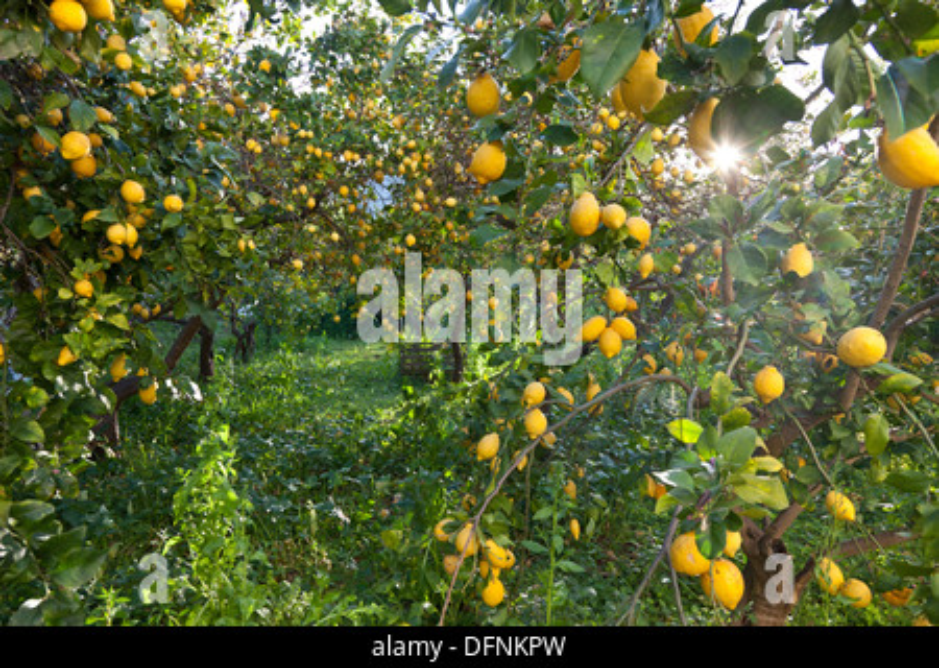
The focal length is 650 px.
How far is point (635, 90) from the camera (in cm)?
76.2
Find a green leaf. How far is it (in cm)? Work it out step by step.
Pixel: (754, 115)
Endpoints: (712, 132), (800, 99)
Size in pixels = √((800 − 712)² + (132 − 99)²) = 94 px
Actual size ≈ 9.3 cm
Depth = focal length × actual size ÷ size in pixels = 650 × 9.3 ÷ 94 = 64.3 cm
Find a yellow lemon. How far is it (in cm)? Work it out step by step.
Pixel: (641, 84)
Endpoints: (637, 117), (649, 49)
Size in pixels = √((649 − 637)² + (117 − 49)²) = 69 px
Actual size ≈ 8.1 cm
Depth = focal length × actual size ÷ size in pixels = 650 × 8.1 ÷ 69 = 76.3 cm
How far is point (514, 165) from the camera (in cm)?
90.6
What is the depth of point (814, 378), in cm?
107.9
